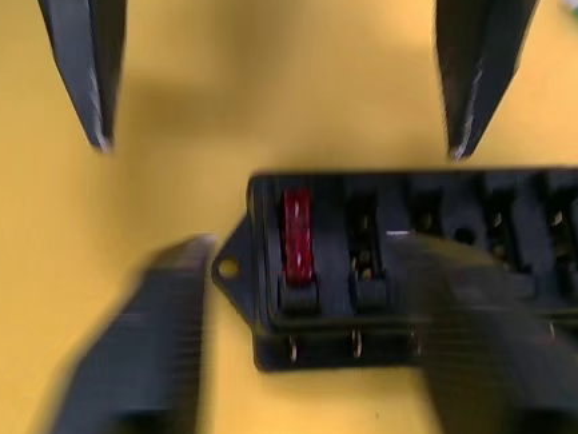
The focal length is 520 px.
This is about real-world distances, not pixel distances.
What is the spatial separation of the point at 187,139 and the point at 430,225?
70 millimetres

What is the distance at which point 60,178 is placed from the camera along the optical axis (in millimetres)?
140

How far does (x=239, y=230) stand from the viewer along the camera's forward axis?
0.436ft

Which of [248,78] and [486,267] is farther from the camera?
[248,78]

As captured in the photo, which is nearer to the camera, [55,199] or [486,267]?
[486,267]

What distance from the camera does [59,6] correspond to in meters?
0.094

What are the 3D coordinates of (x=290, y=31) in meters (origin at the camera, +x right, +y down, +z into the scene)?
(0.000, -0.059, 0.165)

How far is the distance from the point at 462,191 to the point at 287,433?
7.1cm

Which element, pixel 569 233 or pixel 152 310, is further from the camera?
pixel 569 233

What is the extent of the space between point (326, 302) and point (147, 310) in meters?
0.052

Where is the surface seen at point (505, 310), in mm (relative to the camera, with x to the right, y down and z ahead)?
(28, 12, 69)

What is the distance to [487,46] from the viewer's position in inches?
4.03

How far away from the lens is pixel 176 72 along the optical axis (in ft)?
0.508

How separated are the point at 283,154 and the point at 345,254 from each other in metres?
0.042

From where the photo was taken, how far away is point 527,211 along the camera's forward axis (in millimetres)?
126

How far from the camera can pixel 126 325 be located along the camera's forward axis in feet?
0.228

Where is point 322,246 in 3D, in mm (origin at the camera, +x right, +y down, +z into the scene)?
(7, 7, 120)

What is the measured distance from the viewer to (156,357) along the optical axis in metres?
0.065

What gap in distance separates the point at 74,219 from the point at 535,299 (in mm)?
114

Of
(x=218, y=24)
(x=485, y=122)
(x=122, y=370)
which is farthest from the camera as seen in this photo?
(x=218, y=24)

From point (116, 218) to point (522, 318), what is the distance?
0.104 m

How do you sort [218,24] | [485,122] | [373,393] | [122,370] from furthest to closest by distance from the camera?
1. [218,24]
2. [373,393]
3. [485,122]
4. [122,370]

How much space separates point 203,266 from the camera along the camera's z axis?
0.088 metres
